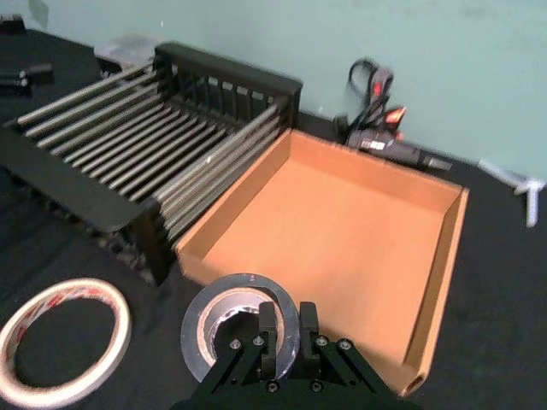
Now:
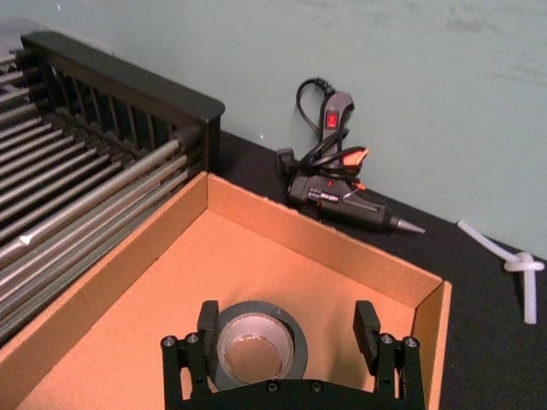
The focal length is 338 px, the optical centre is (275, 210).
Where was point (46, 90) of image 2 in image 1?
[167, 84]
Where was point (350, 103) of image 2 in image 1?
[391, 75]
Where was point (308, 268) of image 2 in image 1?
[364, 193]
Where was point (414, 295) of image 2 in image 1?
[442, 205]
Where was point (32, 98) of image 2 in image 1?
[159, 90]
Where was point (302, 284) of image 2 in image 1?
[360, 202]
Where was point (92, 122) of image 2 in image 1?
[200, 104]
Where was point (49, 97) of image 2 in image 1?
[169, 89]
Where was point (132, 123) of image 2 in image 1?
[234, 101]
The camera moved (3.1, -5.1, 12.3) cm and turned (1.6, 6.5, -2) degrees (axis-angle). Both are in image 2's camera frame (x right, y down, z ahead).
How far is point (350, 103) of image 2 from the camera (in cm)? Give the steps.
Match in image 1: (391, 75)
Lens distortion: small
Without the rotation = (391, 75) rotated by (-1.6, -6.5, 2) degrees = (353, 93)
Parallax in y = 93 - 103 = -10 px
Pixels from centre = 93 - 210 = -117 px
Depth = (focal length * move down - pixels from centre * move ahead) / parallax = (338 * (-5.1) - (-117) * 12.3) / (-10) = (-1723.8 - (-1439.1)) / (-10) = -284.7 / (-10) = 28.5 cm
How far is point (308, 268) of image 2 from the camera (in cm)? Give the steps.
Match in image 1: (364, 193)
Lens distortion: small
Without the rotation = (364, 193) rotated by (-1.6, -6.5, 2) degrees = (324, 205)
Parallax in y = 205 - 268 = -63 px
Pixels from centre = 205 - 210 = -5 px
Depth = (focal length * move down - pixels from centre * move ahead) / parallax = (338 * (-5.1) - (-5) * 12.3) / (-63) = (-1723.8 - (-61.5)) / (-63) = -1662.3 / (-63) = 26.4 cm
